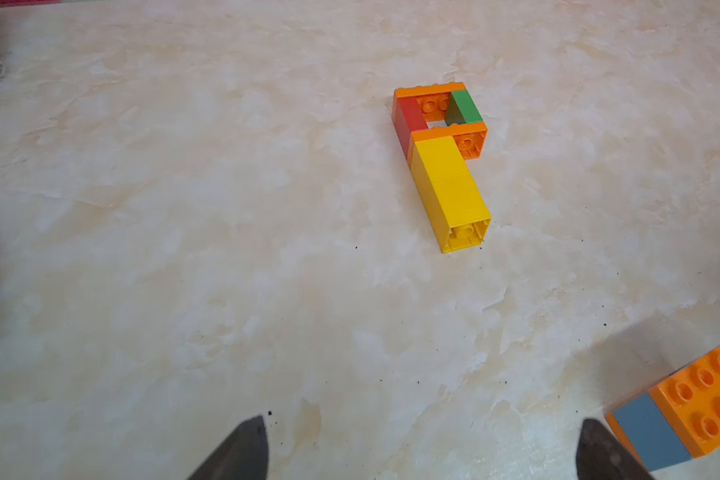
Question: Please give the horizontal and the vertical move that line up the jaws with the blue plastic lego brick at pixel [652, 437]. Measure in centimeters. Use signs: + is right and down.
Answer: (+12.2, +12.0)

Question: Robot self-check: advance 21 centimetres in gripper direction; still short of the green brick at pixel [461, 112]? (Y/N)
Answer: Y

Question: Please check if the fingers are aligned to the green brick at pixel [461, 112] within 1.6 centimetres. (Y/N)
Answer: N

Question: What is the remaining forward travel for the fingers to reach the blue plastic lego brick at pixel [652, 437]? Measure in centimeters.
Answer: 8.4

